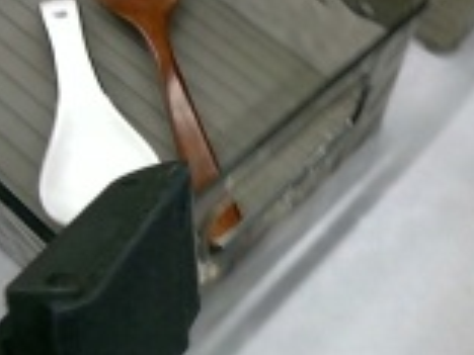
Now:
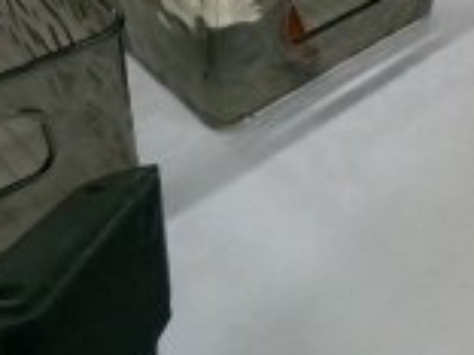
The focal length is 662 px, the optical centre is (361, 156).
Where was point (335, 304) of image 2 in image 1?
out of view
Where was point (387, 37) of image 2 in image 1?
[331, 171]
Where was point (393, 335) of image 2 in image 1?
out of view
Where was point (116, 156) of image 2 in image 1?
out of view
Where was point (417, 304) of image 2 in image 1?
out of view
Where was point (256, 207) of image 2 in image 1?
out of view
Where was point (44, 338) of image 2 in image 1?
on the gripper
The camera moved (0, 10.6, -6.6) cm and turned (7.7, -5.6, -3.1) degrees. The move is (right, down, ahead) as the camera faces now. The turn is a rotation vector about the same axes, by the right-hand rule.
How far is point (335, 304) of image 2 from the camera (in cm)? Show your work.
Same point in image 1: out of view, so can't triangulate
Estimated depth: about 23.8 cm
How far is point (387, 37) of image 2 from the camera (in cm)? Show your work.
Same point in image 1: (331, 171)
Lens distortion: small
Corrected for the turn = (331, 171) rotated by (-7.7, 5.6, 3.1) degrees = (393, 261)
Parallax in y = 261 - 37 = 224 px
Pixels from centre = 261 - 156 = 105 px
Depth = (focal length * move down - pixels from centre * move ahead) / parallax = (662 * 10.6 - 105 * (-6.6)) / 224 = (7017.2 - (-693)) / 224 = 7710.2 / 224 = 34.4 cm
